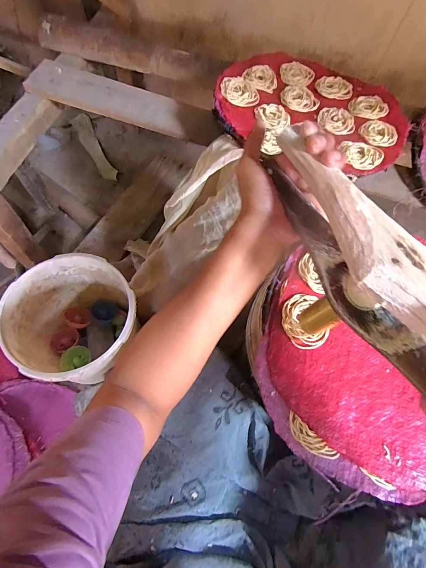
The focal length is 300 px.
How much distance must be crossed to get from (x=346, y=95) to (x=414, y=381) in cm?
59.8

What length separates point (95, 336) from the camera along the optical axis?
0.71 m

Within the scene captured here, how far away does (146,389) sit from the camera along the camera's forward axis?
0.974 feet

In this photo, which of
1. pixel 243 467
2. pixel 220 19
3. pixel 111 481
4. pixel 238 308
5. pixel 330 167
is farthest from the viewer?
pixel 220 19

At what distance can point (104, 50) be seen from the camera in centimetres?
68.9

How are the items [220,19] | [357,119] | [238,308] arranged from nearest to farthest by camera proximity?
[238,308], [357,119], [220,19]

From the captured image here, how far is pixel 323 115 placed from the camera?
580mm

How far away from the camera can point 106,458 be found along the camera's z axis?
0.23 metres

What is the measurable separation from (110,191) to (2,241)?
15.56 inches

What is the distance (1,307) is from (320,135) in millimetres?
555

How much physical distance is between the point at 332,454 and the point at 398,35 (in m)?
0.94

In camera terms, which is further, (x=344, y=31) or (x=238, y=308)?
(x=344, y=31)

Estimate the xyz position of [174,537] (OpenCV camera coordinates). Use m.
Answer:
(-0.048, 0.319, 0.350)

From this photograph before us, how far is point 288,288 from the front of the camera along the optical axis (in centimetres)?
41.2

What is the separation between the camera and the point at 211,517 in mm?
387

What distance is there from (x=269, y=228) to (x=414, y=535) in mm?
371

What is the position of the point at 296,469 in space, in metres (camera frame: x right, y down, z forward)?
(0.126, 0.284, 0.435)

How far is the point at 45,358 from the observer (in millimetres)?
596

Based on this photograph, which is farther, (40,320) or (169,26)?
(169,26)

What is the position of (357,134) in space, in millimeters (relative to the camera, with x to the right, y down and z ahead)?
(261, -267, 563)

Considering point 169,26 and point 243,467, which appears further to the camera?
point 169,26

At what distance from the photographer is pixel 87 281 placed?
64.7 centimetres

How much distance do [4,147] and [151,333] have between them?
0.51 metres
